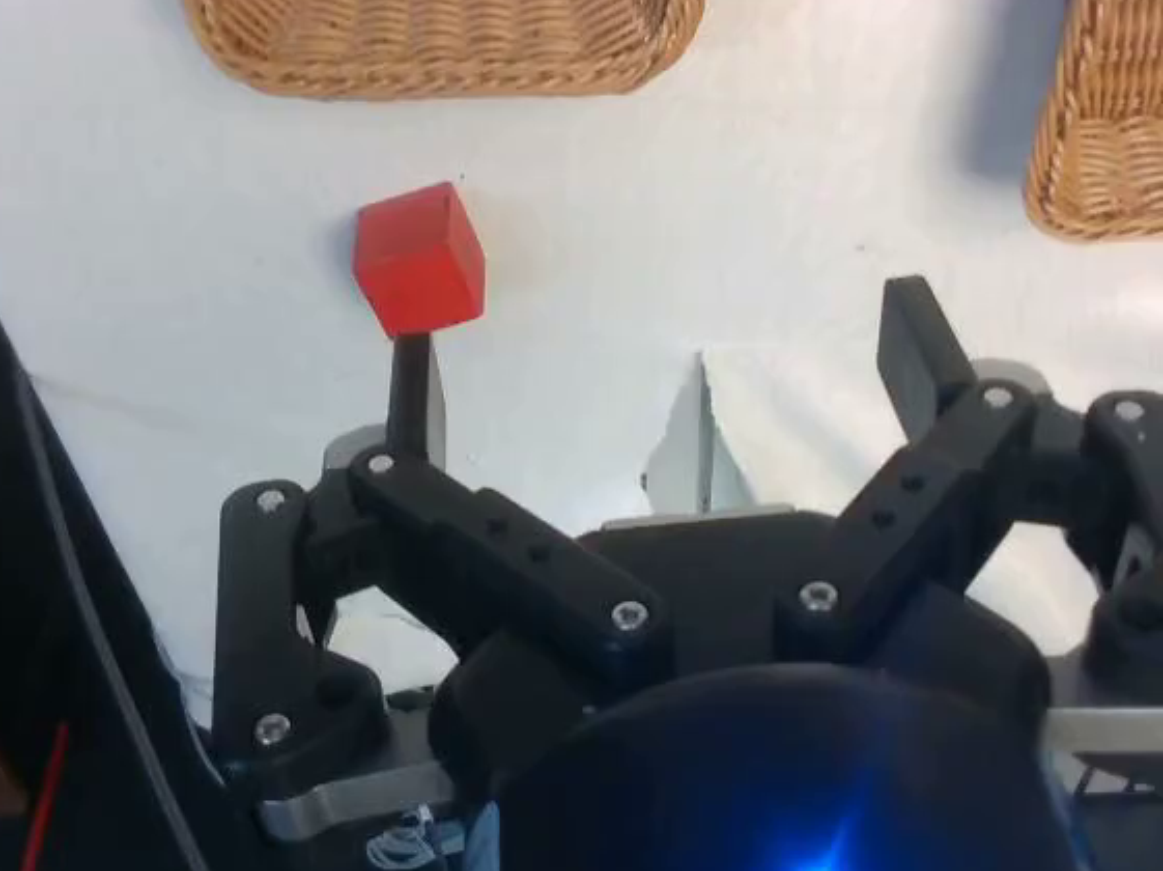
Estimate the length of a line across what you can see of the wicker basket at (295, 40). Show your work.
Physical span ≈ 18.7 cm
Edge pixels: (202, 43), (687, 43)
Span in pixels = 687 - 202 = 485 px
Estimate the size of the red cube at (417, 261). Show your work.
Physical span ≈ 6.8 cm
Edge pixels: (398, 196), (438, 329)
Span in pixels = √((438 - 398)² + (329 - 196)²) = 139 px
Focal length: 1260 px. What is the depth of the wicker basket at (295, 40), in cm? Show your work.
Depth = focal length · physical span / span in pixels = 1260 · 18.7 / 485 = 48.6 cm
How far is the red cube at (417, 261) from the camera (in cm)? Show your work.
Depth = focal length · physical span / span in pixels = 1260 · 6.8 / 139 = 61.6 cm
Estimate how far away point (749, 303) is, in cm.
66.6
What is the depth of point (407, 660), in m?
0.902
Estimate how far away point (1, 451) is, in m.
1.446
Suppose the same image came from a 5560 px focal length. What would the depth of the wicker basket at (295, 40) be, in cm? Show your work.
Depth = focal length · physical span / span in pixels = 5560 · 18.7 / 485 = 214.4 cm
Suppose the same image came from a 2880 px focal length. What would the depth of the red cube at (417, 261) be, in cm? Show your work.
Depth = focal length · physical span / span in pixels = 2880 · 6.8 / 139 = 140.9 cm
